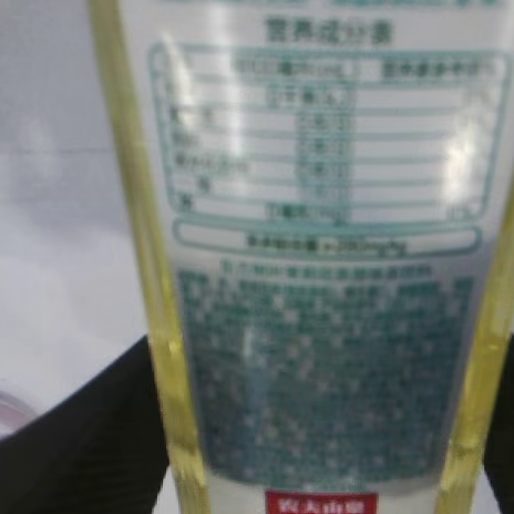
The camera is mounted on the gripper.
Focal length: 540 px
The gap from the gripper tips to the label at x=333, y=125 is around 73 mm.
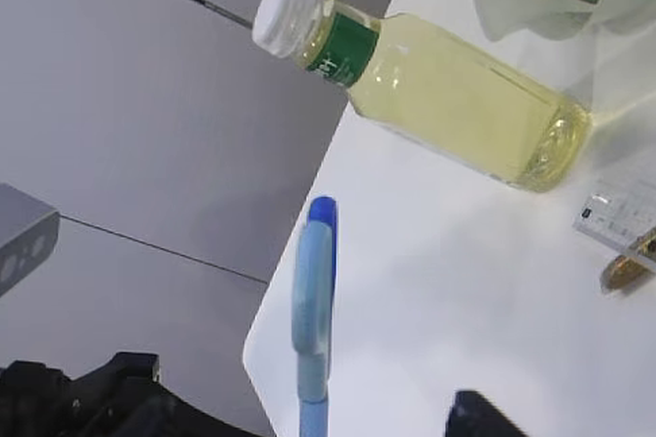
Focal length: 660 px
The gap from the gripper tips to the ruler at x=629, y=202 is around 295 mm.
